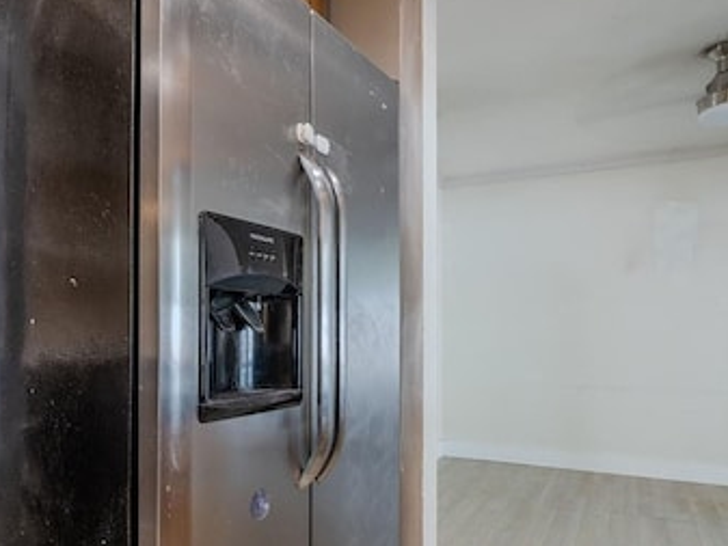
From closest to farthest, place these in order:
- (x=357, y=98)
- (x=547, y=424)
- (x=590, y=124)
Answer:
(x=357, y=98) → (x=590, y=124) → (x=547, y=424)

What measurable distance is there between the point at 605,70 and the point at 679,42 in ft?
1.15

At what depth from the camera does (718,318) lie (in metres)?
4.46

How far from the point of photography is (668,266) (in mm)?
4614

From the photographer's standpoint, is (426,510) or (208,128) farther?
(426,510)

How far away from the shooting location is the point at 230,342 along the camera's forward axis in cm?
101

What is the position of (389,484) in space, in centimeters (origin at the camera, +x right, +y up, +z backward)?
(6, -56, -144)

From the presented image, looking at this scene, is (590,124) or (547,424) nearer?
(590,124)

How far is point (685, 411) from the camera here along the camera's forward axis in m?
4.49

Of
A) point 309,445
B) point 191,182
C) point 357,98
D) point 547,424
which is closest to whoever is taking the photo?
point 191,182

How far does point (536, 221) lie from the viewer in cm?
505

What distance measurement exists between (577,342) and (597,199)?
1156 millimetres

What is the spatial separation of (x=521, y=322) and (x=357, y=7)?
3.73 m

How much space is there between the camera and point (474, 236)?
17.4 feet

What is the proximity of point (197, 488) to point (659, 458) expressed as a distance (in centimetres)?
462

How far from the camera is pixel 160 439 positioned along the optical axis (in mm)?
806

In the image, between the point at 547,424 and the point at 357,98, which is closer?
the point at 357,98

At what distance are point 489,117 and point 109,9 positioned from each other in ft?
10.8

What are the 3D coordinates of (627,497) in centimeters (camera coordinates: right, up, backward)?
(181, -158, -396)

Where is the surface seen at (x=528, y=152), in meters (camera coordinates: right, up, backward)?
(1.23, 0.89, -4.64)

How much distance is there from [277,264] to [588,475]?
4302mm

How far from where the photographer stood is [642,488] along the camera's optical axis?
418cm

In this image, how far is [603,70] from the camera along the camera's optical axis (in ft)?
10.8
